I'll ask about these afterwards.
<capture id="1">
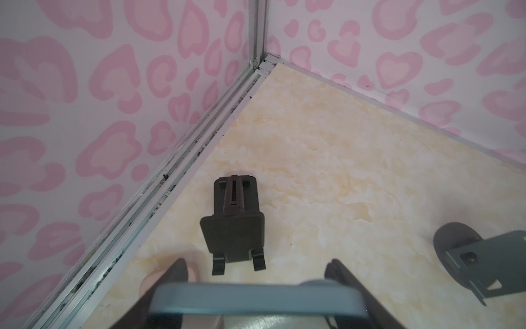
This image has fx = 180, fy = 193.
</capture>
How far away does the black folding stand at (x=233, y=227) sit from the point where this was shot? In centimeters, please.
It's about 19.9 cm away.
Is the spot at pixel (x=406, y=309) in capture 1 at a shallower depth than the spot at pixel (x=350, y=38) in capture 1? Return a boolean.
True
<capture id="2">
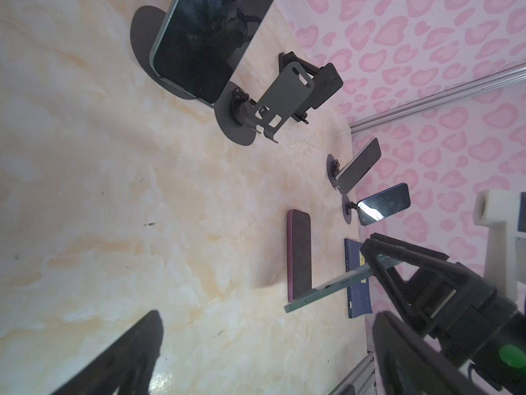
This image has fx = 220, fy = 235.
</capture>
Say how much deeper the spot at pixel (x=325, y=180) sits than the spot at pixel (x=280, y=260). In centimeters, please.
Something like 20.3 cm.
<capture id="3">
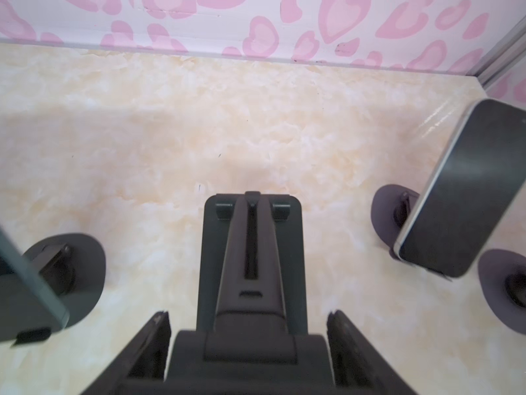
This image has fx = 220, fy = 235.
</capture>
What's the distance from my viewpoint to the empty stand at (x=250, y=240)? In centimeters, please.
Roughly 11.4 cm.
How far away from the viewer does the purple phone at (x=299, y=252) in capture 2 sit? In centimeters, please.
The depth is 37.9 cm.
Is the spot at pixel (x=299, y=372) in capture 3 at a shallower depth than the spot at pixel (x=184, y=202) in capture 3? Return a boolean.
True
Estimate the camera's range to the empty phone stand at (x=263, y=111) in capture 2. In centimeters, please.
Depth: 25.1 cm.
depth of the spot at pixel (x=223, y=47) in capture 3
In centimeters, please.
The depth is 36.3 cm.
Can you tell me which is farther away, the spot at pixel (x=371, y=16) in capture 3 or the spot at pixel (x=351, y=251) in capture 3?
It would be the spot at pixel (x=371, y=16) in capture 3.
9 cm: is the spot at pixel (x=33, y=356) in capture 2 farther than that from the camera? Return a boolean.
True
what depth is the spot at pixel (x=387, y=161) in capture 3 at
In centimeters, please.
Maybe 30.8 cm.
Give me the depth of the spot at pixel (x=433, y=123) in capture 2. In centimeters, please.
Close to 71.8 cm.
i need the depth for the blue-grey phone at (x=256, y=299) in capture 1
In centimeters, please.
Depth: 5.8 cm.
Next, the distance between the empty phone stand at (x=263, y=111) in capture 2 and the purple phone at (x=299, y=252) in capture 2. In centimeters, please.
Somewhere around 23.0 cm.
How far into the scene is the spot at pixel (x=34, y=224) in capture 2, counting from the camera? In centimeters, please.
The depth is 14.0 cm.
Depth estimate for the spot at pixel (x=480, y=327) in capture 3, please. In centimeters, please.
Roughly 23.9 cm from the viewpoint.
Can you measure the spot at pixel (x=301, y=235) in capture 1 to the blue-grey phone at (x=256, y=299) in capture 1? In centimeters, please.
About 23.8 cm, straight-line.
